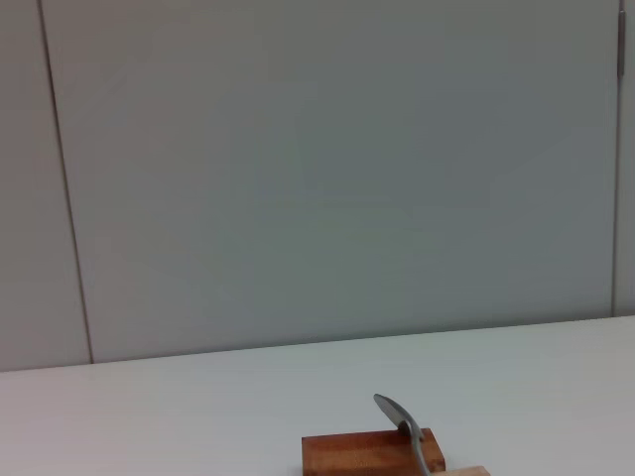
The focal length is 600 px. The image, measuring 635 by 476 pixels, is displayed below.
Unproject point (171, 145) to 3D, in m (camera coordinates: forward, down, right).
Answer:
(0.419, -0.066, -0.097)

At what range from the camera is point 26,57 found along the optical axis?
0.398 meters

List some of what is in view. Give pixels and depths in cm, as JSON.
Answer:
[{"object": "red-brown block", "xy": [357, 454], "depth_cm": 24.3}]

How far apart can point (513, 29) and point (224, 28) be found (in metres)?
0.199

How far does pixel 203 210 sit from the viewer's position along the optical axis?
1.412ft

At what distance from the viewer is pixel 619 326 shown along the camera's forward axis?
1.444 ft

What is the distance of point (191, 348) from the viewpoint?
0.450 metres

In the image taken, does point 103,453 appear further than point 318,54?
No

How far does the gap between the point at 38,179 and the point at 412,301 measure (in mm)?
280

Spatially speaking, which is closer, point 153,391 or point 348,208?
point 153,391

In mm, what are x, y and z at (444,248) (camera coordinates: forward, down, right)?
(450, 6, 99)

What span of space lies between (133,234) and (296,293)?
0.407 ft

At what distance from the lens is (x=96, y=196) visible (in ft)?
1.385

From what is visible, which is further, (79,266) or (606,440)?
(79,266)

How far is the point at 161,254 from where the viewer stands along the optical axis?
0.434 m

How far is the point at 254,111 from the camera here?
0.419 m

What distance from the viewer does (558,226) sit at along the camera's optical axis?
0.455 m

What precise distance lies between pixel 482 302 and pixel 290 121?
0.199 metres
